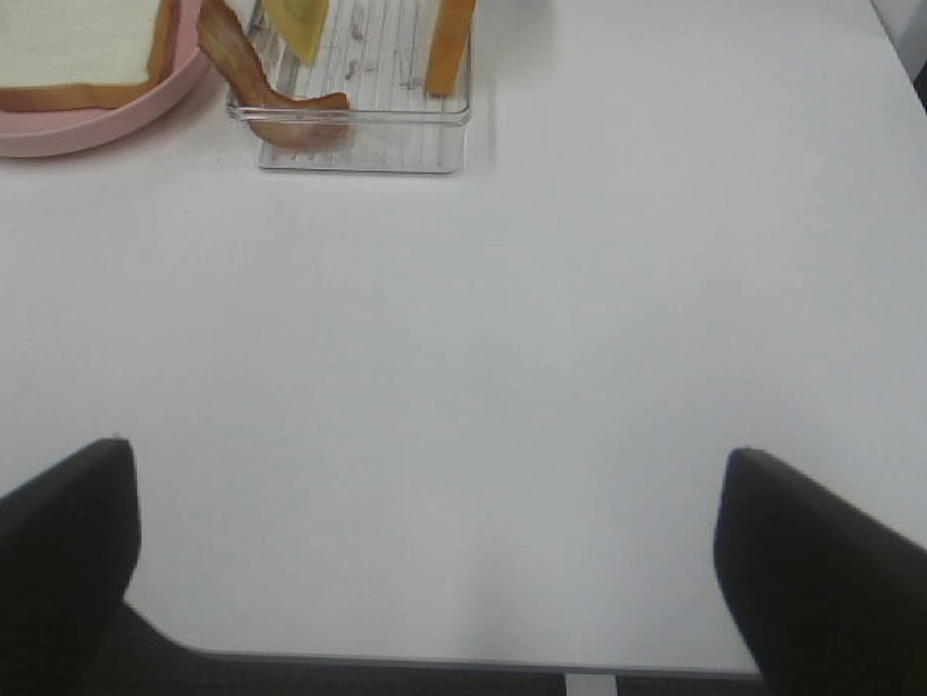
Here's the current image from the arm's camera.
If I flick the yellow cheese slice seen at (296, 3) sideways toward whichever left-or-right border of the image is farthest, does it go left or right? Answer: Right
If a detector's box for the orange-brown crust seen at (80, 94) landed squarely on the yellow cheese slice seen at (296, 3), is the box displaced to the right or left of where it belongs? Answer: Right
